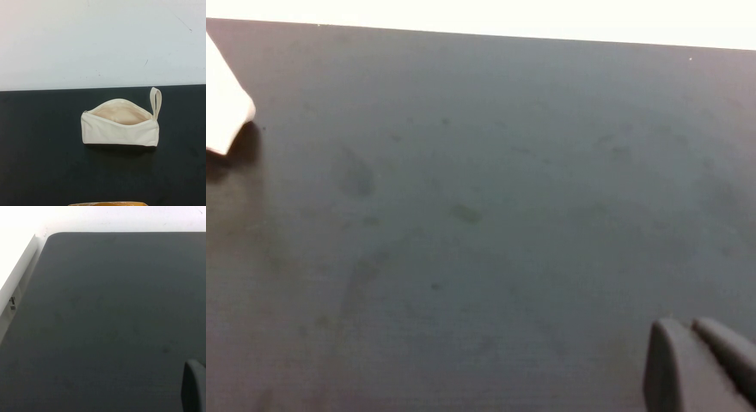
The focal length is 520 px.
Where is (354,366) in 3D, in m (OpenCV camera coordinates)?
(-0.057, 0.074, 0.249)

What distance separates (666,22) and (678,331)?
0.556 meters

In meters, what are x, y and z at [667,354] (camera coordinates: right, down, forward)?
(0.037, 0.028, 0.101)

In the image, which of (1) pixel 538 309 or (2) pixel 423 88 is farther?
(2) pixel 423 88

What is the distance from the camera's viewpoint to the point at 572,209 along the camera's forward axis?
0.352m

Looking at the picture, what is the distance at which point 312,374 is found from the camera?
0.243 m

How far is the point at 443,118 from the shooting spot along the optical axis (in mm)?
410

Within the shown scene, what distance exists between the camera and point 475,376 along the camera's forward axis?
25.4cm

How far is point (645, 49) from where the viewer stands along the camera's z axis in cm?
55.5

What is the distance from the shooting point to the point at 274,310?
26.3cm

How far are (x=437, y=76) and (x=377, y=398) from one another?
29.8 cm

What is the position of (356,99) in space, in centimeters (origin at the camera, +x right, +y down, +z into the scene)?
(-9.3, -9.0, 41.1)

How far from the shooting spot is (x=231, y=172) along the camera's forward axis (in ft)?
1.084

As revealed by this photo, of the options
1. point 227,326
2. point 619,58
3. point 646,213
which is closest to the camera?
point 227,326

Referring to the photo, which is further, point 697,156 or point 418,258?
point 697,156

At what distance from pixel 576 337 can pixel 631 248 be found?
0.085m

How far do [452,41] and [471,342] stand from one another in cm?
33.9

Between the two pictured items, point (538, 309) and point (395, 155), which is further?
point (395, 155)

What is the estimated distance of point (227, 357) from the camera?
243 millimetres

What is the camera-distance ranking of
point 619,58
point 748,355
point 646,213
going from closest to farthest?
point 748,355 < point 646,213 < point 619,58

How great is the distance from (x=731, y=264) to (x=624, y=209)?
2.94 inches

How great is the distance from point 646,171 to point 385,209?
7.91 inches

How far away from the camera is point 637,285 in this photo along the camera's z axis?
31.1cm
